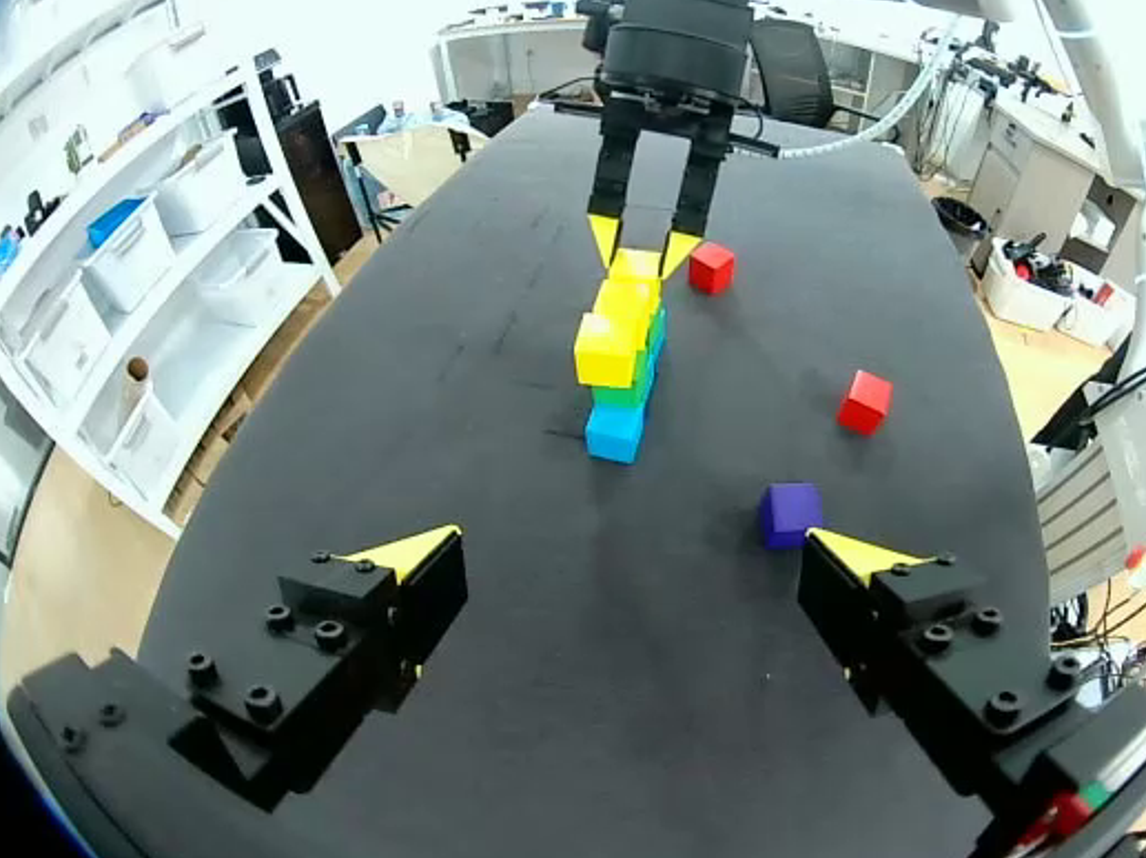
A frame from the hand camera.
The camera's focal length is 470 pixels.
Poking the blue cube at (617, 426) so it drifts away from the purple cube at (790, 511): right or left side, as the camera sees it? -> Right
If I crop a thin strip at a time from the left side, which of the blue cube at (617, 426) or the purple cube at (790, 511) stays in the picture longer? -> The purple cube
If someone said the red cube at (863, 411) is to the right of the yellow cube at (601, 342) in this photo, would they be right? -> Yes
